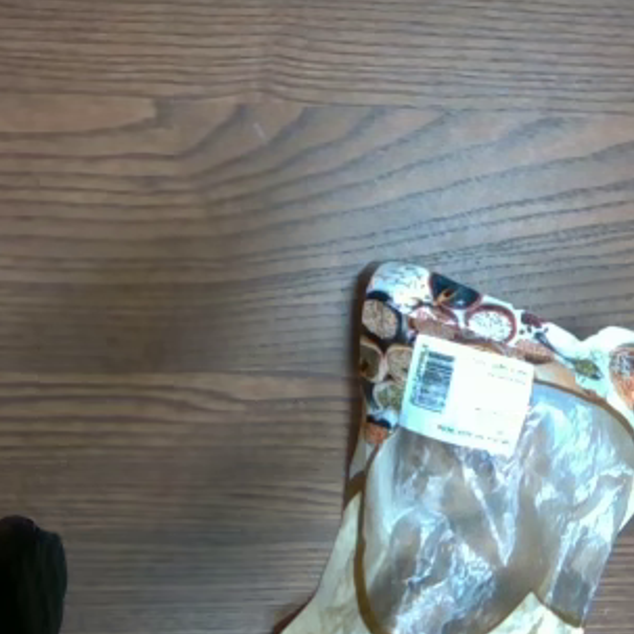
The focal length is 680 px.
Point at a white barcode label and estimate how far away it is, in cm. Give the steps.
Position in the image: (469, 383)
Edges: (408, 381), (525, 411)
Size in pixels = √((525 − 408)² + (411 − 381)²) = 121 px
True size ≈ 4.8 cm
Depth = focal length × true size / size in pixels = 680 × 4.8 / 121 = 27.0 cm
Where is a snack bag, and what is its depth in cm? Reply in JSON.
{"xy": [530, 423], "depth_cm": 27.1}
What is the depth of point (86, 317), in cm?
30.0
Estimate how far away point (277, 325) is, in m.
0.309
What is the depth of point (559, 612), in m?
0.273
